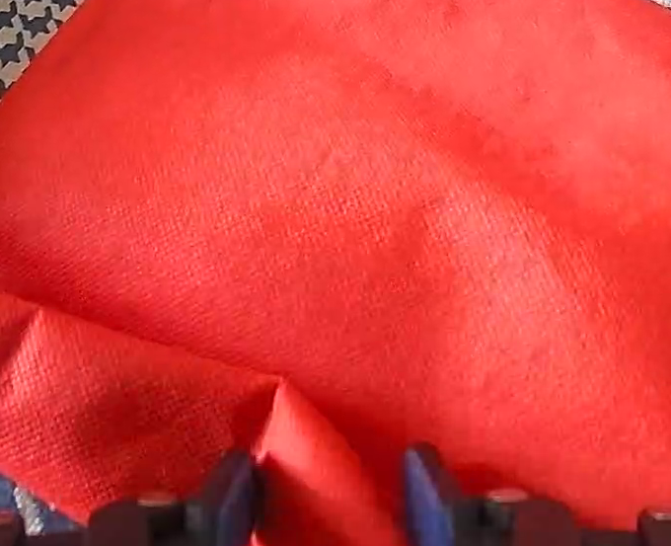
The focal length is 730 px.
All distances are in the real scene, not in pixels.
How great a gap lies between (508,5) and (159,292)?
14.1 centimetres

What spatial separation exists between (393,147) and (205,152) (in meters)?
0.05

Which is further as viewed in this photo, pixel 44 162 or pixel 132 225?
pixel 44 162

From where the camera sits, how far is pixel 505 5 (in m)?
0.22

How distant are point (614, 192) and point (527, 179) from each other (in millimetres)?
27

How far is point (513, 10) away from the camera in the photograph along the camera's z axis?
0.22 m

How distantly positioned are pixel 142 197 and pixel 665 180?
0.471 ft

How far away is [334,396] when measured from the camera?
0.15 metres

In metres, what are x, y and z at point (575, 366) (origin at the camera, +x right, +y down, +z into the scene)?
(0.053, 0.020, 0.154)

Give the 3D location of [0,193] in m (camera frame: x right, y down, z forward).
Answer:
(-0.101, -0.025, 0.204)

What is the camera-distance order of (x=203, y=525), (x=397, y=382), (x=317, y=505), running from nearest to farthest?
(x=203, y=525)
(x=317, y=505)
(x=397, y=382)

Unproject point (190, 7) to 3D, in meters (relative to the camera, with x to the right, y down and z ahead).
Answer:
(-0.050, -0.092, 0.239)

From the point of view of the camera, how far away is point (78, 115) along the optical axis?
0.705 feet

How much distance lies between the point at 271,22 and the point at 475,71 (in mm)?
66

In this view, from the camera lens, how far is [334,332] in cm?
16.3

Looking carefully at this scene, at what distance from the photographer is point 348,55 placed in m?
0.21

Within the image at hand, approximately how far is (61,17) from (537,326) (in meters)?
0.26

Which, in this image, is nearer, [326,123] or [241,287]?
[241,287]

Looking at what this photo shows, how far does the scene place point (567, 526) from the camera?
8.8 centimetres

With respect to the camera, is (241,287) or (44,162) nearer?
(241,287)

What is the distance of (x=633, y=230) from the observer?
0.583ft

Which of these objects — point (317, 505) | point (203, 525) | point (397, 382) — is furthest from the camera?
point (397, 382)

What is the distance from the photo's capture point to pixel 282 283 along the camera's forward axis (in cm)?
17.0
